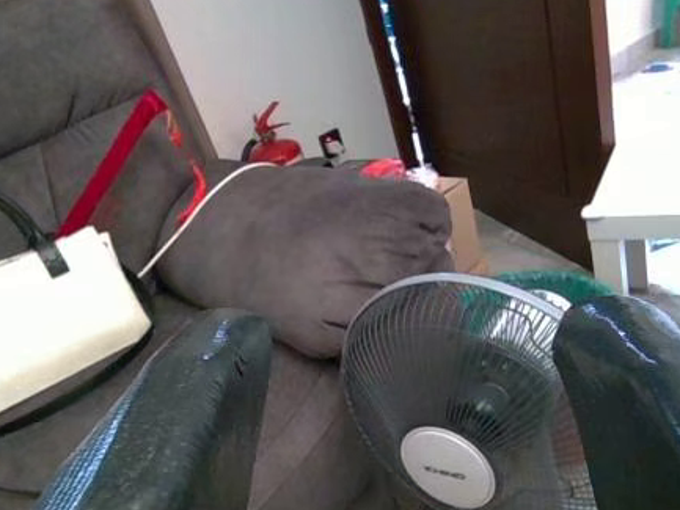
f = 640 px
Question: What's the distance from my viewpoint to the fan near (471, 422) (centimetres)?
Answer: Close to 62.3 cm.

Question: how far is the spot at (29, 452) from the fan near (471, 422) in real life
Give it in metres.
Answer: Straight line: 0.533 m.

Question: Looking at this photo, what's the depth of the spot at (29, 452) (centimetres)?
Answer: Approximately 77.2 cm.

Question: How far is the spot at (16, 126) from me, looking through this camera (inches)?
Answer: Approximately 42.6 in.

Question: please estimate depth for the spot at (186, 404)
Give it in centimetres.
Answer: I'd say 6.9 cm.

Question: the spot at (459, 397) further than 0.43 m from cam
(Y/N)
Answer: Y

